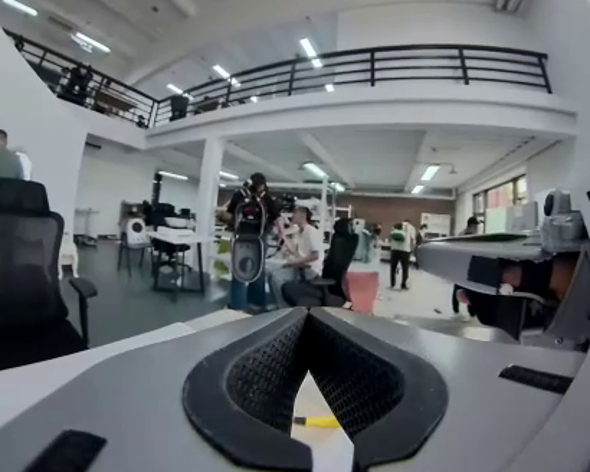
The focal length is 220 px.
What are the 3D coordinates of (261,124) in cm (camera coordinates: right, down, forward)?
(-50.0, -159.1, 284.7)

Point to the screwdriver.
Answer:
(320, 422)

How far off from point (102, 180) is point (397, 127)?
603.4 centimetres

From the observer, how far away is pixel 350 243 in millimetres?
1856

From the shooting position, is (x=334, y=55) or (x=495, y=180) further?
(x=495, y=180)

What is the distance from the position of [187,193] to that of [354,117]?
6.089 meters

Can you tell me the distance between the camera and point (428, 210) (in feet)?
17.185

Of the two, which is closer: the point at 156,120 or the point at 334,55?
the point at 334,55

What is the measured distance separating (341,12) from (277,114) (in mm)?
2344

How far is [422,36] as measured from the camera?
204.6 centimetres

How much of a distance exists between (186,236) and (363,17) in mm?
4222

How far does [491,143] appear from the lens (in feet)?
8.317

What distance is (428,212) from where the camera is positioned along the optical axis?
17.457 ft

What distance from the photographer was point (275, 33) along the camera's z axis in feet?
13.193

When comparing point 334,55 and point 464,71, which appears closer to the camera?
point 464,71

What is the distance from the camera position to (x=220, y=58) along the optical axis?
4872mm

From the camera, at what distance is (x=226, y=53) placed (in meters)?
4.708

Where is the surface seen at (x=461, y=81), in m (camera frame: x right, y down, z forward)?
(2.136, -1.899, 1.909)
